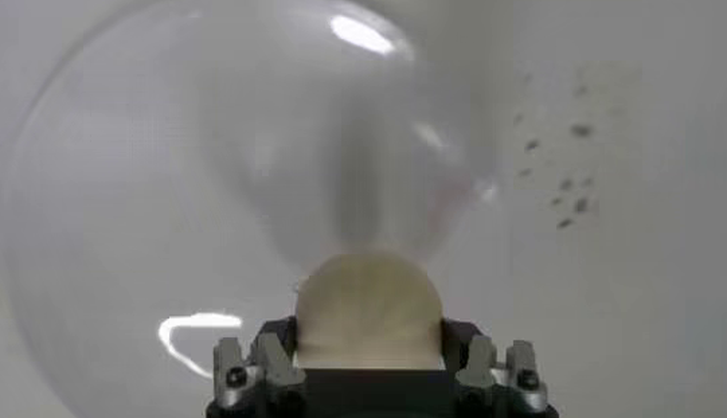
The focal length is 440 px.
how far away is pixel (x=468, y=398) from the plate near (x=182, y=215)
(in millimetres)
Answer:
approximately 207 millimetres
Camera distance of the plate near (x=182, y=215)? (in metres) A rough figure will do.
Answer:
approximately 0.28 metres
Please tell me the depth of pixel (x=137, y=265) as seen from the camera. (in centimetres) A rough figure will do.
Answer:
approximately 27 centimetres
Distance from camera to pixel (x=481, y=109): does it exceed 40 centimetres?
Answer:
no
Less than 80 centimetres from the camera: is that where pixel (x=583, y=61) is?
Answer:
yes
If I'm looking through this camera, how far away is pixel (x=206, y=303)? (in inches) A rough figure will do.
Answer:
approximately 11 inches
